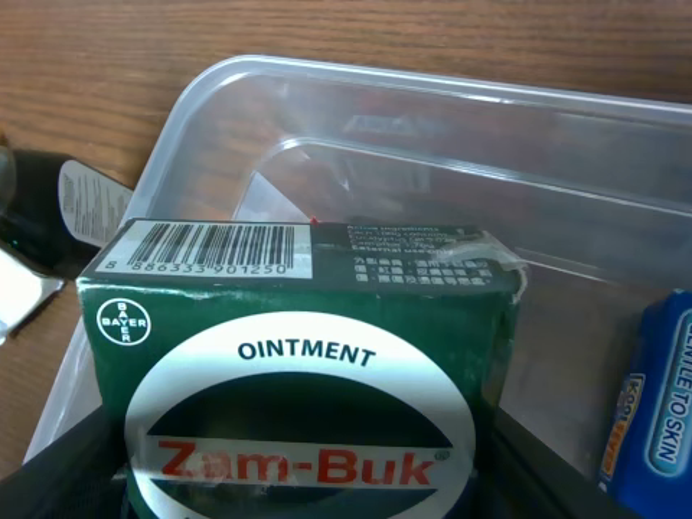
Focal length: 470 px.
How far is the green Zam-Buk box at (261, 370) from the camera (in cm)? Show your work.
Physical span ≈ 5.8 cm
Edges: (95, 367), (501, 376)
Span in pixels = √((501 − 95)² + (376 − 367)²) = 406 px
Distance = focal length × physical span / span in pixels = 470 × 5.8 / 406 = 6.7 cm
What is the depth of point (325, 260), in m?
0.069
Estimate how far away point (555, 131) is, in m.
0.093
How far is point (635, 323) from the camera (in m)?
0.154
